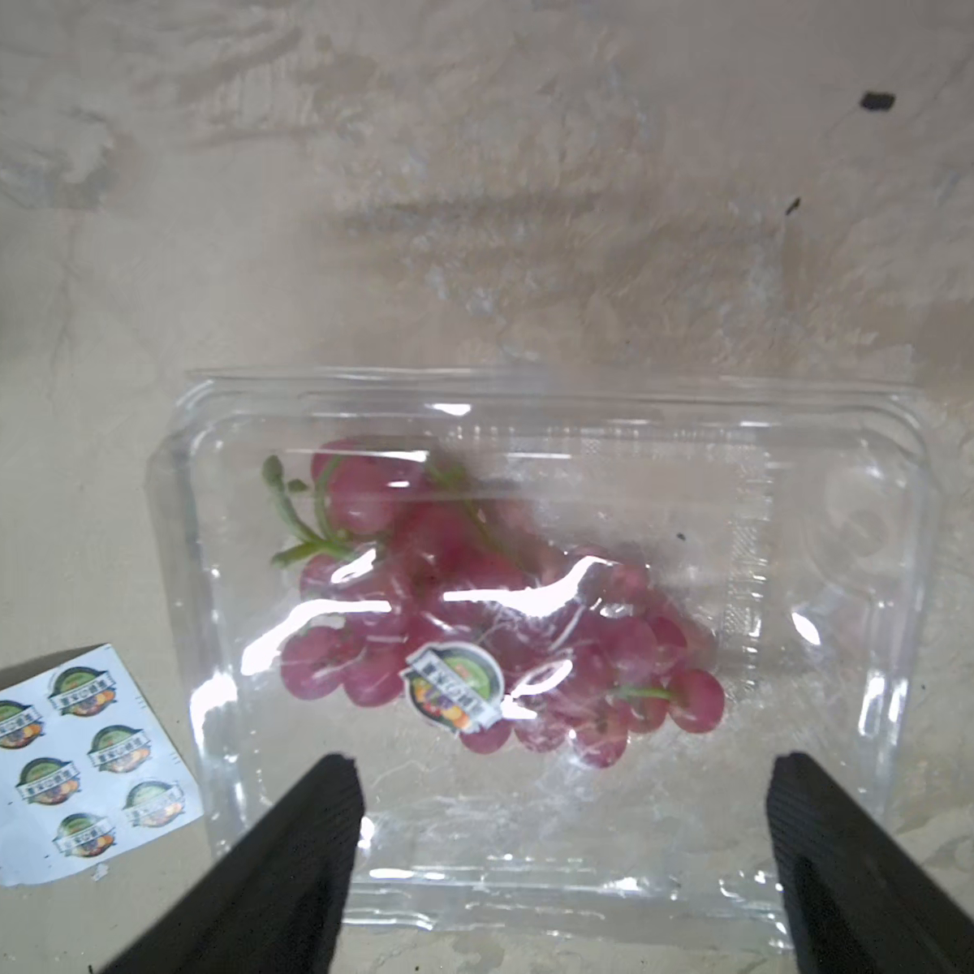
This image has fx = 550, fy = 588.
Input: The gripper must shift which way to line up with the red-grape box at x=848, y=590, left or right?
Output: right
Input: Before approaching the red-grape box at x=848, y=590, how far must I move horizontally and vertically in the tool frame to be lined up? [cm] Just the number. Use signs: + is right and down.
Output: (9.6, 2.7)
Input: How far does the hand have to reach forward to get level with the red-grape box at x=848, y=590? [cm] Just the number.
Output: 9.1
